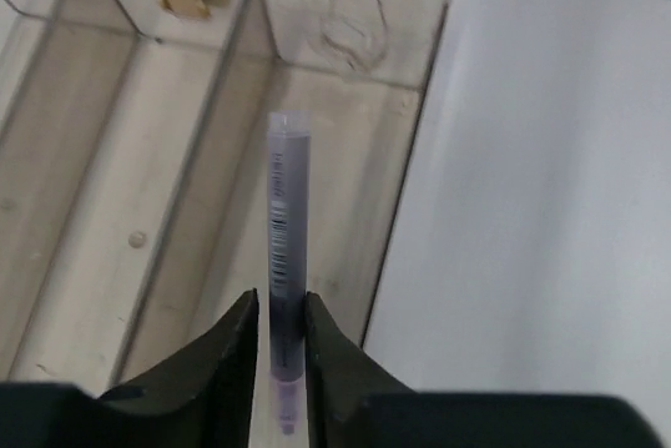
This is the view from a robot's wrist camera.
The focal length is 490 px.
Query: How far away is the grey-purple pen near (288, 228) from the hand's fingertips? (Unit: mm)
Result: 36 millimeters
